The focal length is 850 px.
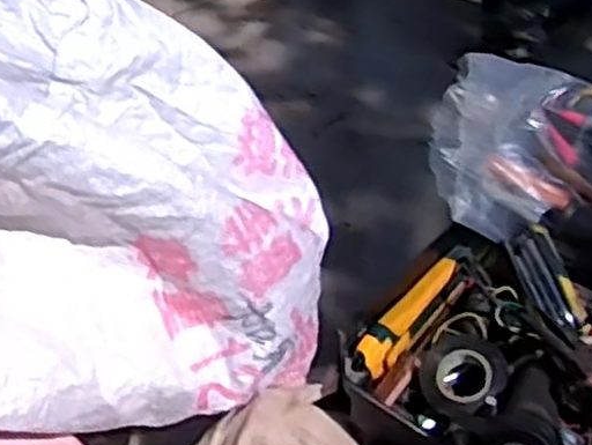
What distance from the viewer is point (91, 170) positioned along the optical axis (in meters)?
0.47

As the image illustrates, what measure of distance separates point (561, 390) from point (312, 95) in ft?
5.77

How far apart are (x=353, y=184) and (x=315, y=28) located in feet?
2.84

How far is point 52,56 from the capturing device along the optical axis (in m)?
0.50

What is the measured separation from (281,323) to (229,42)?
196.5cm

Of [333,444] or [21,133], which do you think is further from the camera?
[333,444]

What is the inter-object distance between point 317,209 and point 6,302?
8.20 inches

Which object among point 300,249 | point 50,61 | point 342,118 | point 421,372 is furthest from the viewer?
point 342,118

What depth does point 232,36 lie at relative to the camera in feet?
8.05

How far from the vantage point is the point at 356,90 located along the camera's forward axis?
2.26 m

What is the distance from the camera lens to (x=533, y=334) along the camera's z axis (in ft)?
2.02

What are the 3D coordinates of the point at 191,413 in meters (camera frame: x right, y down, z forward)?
(-0.066, 0.120, 0.561)

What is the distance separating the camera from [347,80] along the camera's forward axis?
2.31 meters

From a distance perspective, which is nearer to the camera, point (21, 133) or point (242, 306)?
point (21, 133)

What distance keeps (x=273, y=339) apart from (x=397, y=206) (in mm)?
1209

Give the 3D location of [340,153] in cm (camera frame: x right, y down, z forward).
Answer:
(10.2, -15.8, 193.2)

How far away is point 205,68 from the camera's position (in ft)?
1.83

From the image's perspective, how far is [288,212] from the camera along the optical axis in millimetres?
594

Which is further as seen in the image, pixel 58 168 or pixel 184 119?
pixel 184 119

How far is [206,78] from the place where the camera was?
1.826ft

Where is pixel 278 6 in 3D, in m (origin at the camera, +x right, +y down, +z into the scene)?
(-0.055, -0.665, 2.588)

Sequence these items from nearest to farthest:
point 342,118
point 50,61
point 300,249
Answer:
1. point 50,61
2. point 300,249
3. point 342,118

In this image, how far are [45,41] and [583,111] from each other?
423 mm
